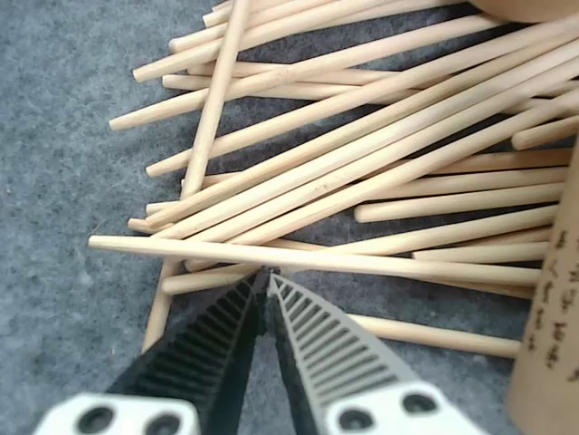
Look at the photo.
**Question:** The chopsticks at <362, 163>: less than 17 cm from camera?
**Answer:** Yes.

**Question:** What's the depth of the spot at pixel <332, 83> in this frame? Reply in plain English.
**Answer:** The camera is separated from the spot at pixel <332, 83> by 13.5 cm.

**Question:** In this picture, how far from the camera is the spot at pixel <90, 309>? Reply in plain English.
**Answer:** The spot at pixel <90, 309> lies at roughly 13.2 cm from the camera.

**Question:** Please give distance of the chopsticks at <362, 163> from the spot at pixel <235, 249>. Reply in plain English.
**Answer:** The straight-line distance between the chopsticks at <362, 163> and the spot at pixel <235, 249> is 4.7 cm.

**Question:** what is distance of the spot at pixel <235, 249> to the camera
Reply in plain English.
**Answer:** The estimated depth of the spot at pixel <235, 249> from the camera is 12.0 cm.

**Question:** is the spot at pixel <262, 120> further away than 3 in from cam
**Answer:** Yes.

